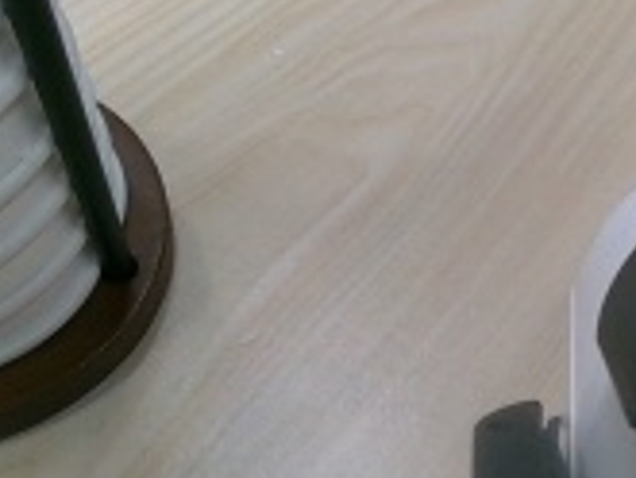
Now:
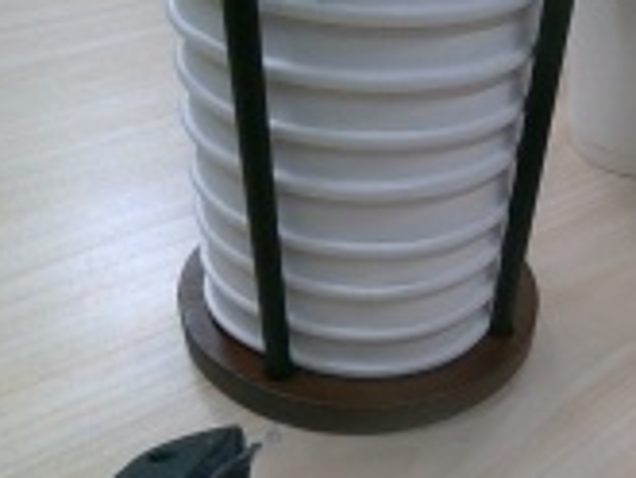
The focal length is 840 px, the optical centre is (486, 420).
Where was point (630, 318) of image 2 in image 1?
[299, 200]
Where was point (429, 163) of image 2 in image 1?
out of view
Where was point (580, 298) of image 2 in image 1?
[233, 182]
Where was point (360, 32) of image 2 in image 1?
out of view
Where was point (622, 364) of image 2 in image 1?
[293, 271]
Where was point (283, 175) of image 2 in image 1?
out of view
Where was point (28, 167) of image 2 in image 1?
out of view
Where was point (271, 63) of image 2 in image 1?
out of view
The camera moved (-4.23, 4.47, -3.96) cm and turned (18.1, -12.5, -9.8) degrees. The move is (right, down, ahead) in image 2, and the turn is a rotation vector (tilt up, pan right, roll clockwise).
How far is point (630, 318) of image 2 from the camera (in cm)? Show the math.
Same point in image 1: (299, 200)
Lens distortion: small
Without the rotation = (299, 200) rotated by (-18.1, 12.5, 9.8) degrees = (505, 460)
Shift in y = 460 - 318 = 142 px
Pixels from centre = 460 - 420 = 40 px
Depth = (focal length * move down - pixels from centre * move ahead) / shift = (840 * 4.47 - 40 * (-3.96)) / 142 = (3754.8 - (-158.4)) / 142 = 3913.2 / 142 = 27.6 cm
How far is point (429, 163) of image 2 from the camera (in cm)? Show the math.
Same point in image 1: out of view, so can't triangulate
Depth by eye ~ 18.5 cm
